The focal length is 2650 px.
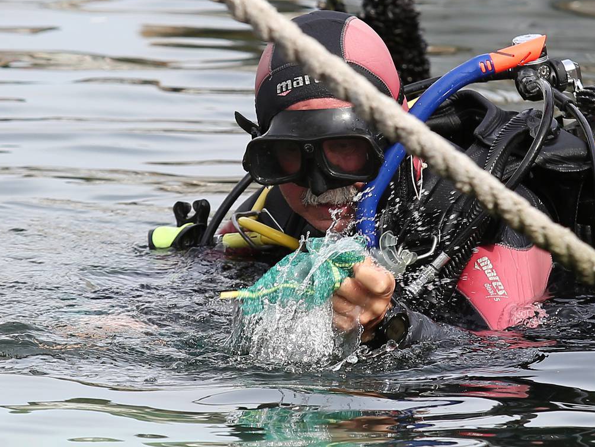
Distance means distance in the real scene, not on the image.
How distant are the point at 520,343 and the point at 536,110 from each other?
87 cm

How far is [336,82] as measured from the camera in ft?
15.0

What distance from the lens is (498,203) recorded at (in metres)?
4.82

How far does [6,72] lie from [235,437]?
9.08m

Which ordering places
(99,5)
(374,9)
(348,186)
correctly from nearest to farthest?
(348,186), (374,9), (99,5)

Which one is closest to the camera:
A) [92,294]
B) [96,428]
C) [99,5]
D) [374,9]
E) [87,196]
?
[96,428]

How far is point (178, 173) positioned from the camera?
11537 mm

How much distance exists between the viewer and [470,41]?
15.8 meters

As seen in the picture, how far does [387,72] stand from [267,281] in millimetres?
941

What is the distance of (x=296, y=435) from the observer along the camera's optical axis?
583 centimetres

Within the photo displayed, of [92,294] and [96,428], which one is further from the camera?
[92,294]

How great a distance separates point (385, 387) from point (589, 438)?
731 mm

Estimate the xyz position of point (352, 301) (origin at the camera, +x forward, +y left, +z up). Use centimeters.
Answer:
(616, -13, -18)

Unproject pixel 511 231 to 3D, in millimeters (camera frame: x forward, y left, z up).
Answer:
(7380, -597, -23)

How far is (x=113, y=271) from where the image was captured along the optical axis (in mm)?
8818

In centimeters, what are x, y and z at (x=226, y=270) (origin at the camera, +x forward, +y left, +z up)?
(862, 23, -15)

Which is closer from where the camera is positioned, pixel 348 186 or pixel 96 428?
pixel 96 428

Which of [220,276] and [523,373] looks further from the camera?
[220,276]

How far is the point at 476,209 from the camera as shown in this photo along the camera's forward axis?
23.2 ft

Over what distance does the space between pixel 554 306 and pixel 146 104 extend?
238 inches

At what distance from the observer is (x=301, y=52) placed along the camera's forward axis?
453 centimetres

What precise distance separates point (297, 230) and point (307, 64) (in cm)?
359

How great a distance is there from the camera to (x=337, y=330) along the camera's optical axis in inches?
253
